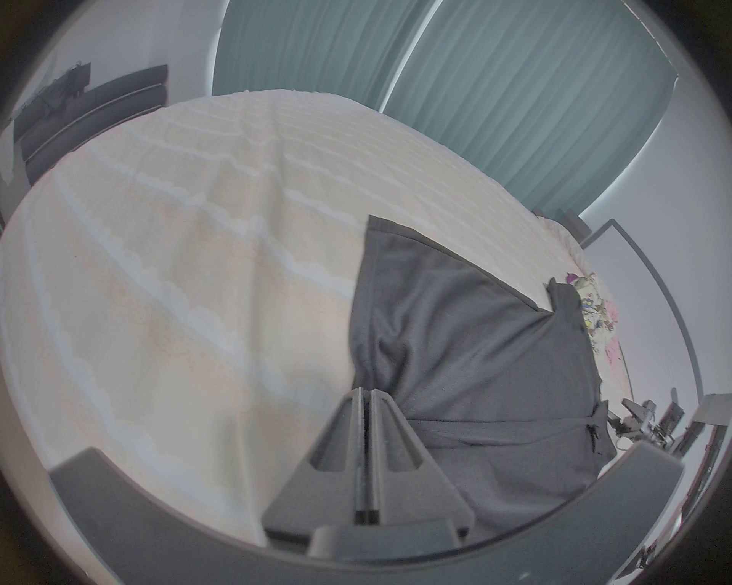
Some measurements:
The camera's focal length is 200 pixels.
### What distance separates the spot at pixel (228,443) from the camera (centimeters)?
About 7.0 centimeters

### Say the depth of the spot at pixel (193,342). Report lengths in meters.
About 0.087 meters

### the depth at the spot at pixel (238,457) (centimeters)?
About 6.8 centimeters

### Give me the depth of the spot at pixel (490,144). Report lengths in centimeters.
About 103.3 centimeters

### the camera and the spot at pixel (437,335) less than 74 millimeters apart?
No

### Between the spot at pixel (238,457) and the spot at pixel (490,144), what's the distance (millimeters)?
About 1747 millimeters

